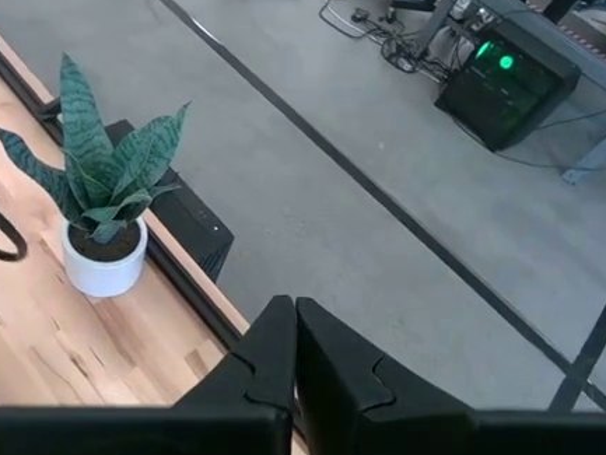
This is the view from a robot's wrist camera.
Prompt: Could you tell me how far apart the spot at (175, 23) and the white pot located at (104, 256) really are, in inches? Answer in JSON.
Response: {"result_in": 92.0}

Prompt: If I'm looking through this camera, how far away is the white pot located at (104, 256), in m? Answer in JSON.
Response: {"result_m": 0.493}

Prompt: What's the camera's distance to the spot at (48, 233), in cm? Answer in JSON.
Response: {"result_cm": 55.1}

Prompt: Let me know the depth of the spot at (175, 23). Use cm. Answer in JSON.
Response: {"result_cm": 246.4}

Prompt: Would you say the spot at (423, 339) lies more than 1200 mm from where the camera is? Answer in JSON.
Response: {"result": true}

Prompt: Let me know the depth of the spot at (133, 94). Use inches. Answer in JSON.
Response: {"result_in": 79.5}

